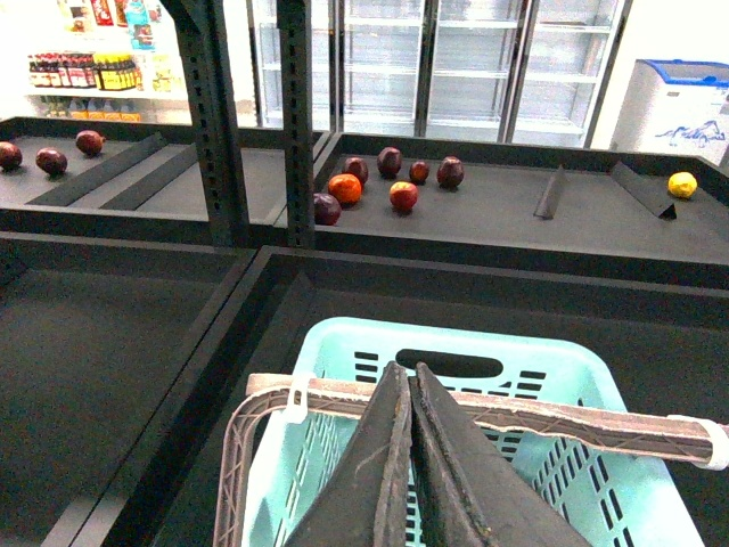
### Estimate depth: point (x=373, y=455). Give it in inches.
2.7 in

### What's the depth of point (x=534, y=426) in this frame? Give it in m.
0.225 m

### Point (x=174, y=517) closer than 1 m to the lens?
yep

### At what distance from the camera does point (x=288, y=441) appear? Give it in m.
0.368 m

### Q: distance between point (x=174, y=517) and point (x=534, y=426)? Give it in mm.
420 mm

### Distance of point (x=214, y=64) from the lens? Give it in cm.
72.7 cm

